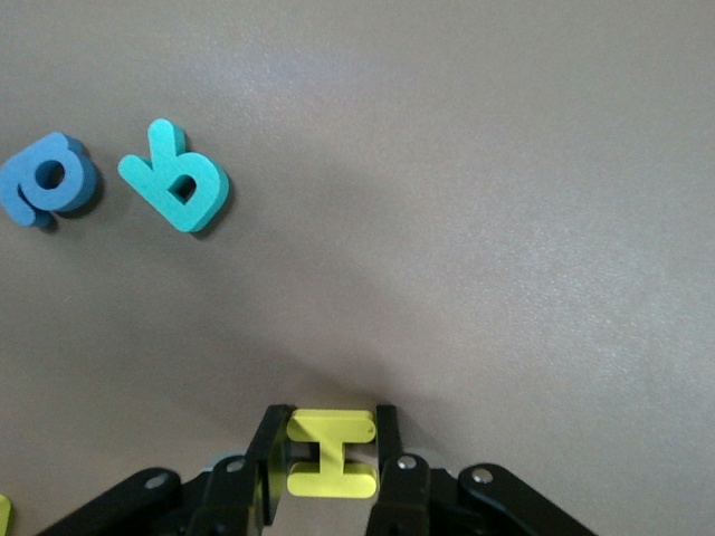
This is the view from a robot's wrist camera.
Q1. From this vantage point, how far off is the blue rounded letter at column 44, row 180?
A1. The image puts the blue rounded letter at column 44, row 180 at a depth of 0.153 m.

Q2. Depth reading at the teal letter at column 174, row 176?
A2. The image puts the teal letter at column 174, row 176 at a depth of 0.146 m.

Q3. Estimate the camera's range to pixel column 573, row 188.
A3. From where the picture was taken, pixel column 573, row 188 is about 0.147 m away.

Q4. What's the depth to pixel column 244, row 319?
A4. From the lens, pixel column 244, row 319 is about 0.157 m away.

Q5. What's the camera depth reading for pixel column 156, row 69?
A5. The scene depth at pixel column 156, row 69 is 0.153 m.

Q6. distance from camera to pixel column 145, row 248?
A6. In this image, the depth of pixel column 145, row 248 is roughly 0.157 m.

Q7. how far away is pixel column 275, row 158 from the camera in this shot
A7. Relative to the camera, pixel column 275, row 158 sits at a depth of 0.152 m.

